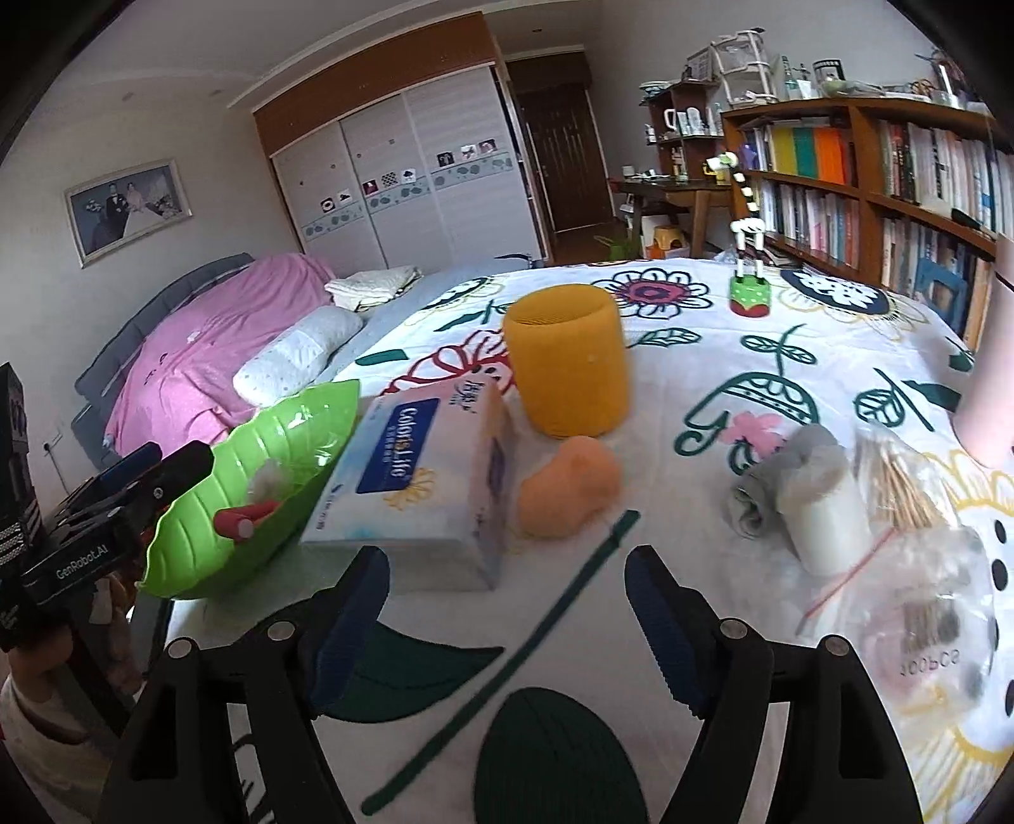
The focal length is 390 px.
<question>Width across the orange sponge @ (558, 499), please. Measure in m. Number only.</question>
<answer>0.033</answer>
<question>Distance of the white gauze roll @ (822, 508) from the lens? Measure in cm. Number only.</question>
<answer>11.3</answer>
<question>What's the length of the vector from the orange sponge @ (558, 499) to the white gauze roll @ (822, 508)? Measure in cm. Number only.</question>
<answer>11.7</answer>
